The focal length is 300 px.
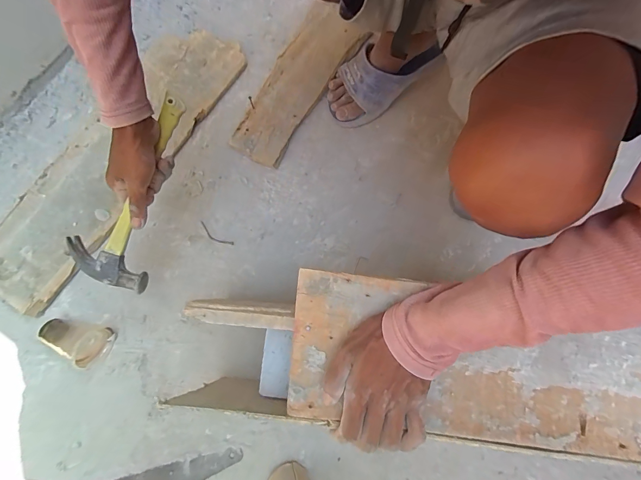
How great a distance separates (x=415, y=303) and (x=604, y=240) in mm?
152

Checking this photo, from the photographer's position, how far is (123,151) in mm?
380

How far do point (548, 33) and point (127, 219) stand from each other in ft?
1.661

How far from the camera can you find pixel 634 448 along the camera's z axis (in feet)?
1.036

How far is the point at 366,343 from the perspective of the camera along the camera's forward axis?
1.006 feet

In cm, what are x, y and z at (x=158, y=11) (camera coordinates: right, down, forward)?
(-34.0, -48.0, 63.3)

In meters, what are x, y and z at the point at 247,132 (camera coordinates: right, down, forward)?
(-0.139, -0.205, 0.573)

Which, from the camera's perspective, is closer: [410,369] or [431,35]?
[410,369]

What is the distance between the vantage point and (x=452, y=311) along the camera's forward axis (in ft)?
0.878

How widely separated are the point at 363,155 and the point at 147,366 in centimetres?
53.6

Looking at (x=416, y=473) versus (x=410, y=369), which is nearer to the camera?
(x=410, y=369)

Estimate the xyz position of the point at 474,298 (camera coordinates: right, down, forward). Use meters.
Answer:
(0.133, 0.050, 0.260)

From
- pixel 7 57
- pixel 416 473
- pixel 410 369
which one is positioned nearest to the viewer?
pixel 410 369

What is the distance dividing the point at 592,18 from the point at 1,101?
2.826 feet

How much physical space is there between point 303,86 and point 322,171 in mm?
168

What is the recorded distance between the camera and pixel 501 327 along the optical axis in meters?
0.252

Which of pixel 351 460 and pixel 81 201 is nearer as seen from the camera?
pixel 351 460

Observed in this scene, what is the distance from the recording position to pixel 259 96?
1.895 ft

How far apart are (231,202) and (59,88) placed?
17.23 inches

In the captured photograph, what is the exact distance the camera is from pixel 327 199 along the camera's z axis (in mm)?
568

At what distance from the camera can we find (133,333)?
52.1cm

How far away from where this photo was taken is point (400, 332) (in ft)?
0.956

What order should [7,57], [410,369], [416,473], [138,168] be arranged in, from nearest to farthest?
[410,369], [138,168], [416,473], [7,57]
